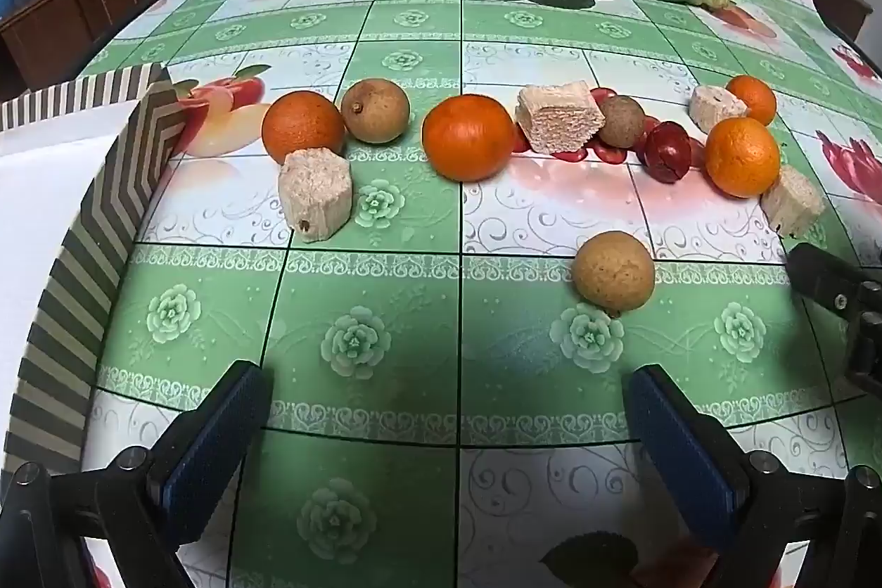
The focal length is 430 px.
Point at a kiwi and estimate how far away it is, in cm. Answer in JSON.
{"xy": [376, 108], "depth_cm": 15.1}
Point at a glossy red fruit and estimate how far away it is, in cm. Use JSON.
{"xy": [665, 146], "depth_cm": 15.0}
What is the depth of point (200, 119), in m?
0.184
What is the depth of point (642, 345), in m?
0.121
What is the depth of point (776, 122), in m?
0.194
